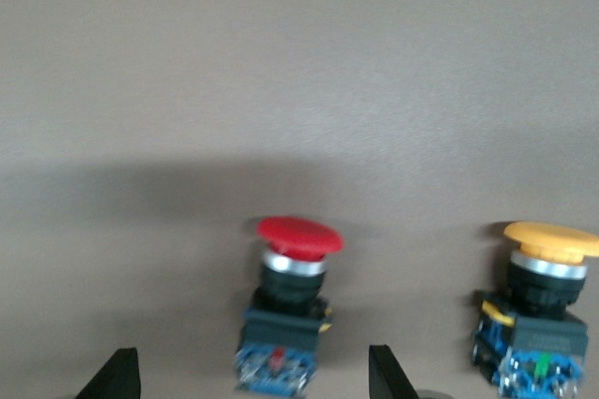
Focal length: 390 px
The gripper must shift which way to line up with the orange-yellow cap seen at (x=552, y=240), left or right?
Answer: right
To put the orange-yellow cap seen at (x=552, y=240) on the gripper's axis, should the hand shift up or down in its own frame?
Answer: up
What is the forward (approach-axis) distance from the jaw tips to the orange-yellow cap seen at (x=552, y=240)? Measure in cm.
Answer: about 0.6cm
